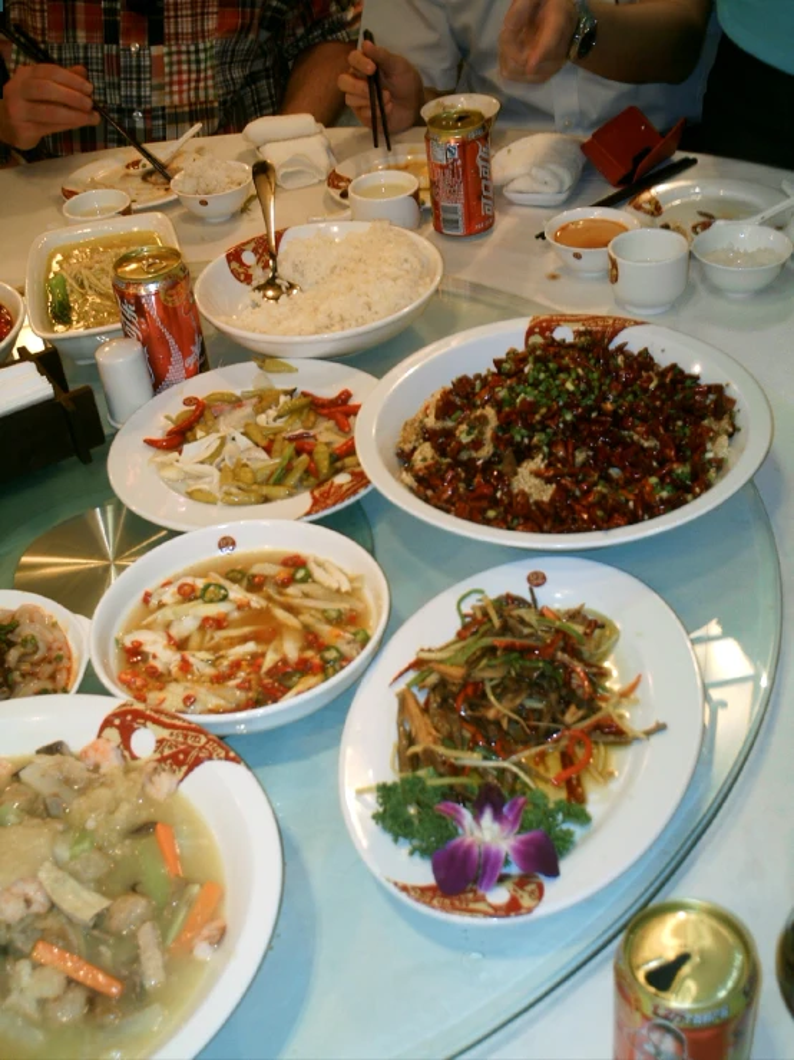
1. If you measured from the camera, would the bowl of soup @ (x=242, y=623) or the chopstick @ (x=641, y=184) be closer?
the bowl of soup
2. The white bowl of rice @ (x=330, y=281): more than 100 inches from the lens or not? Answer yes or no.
no
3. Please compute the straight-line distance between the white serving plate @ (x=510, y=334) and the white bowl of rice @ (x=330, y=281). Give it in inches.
approx. 8.0 inches
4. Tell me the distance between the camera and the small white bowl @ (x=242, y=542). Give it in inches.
approx. 38.8 inches
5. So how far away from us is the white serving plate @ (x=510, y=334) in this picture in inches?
approx. 43.7 inches
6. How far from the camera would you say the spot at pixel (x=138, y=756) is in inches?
approx. 33.0 inches
